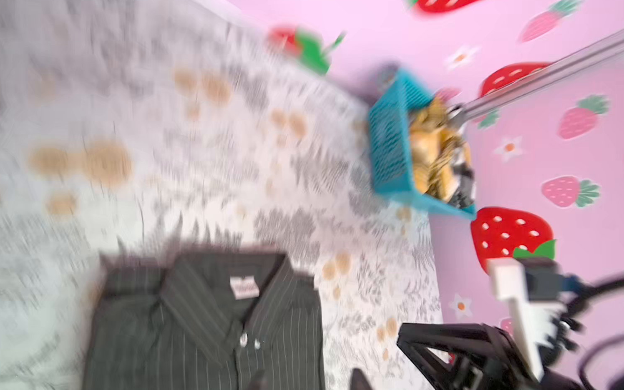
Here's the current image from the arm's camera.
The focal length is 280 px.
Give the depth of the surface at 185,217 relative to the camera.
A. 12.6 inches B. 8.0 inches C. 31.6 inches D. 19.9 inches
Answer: A. 12.6 inches
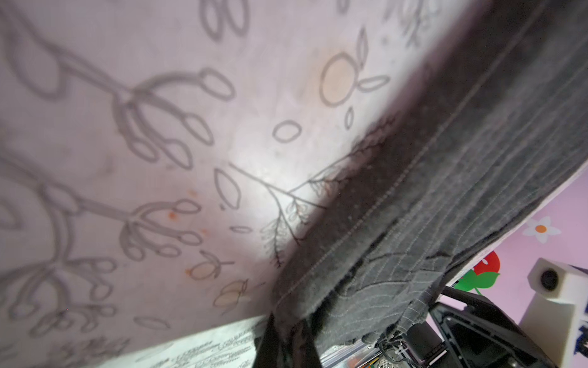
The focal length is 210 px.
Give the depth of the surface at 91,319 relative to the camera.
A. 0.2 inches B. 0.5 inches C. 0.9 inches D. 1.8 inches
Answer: D. 1.8 inches
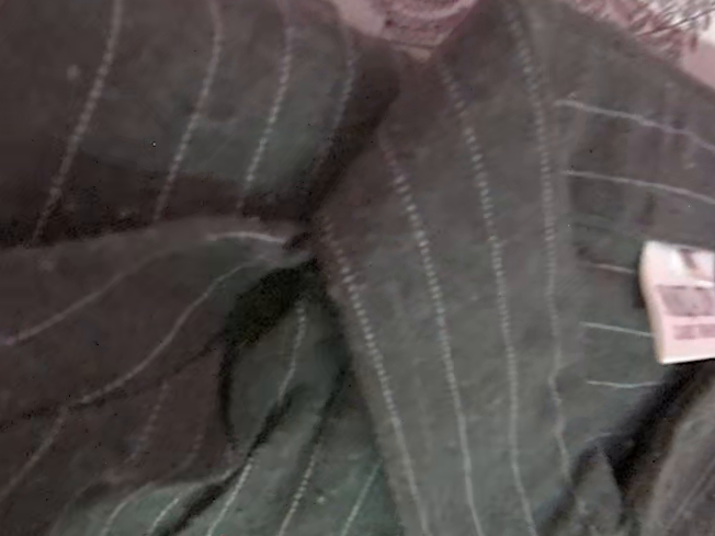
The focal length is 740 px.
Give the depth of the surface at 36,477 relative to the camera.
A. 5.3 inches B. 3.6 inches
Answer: B. 3.6 inches
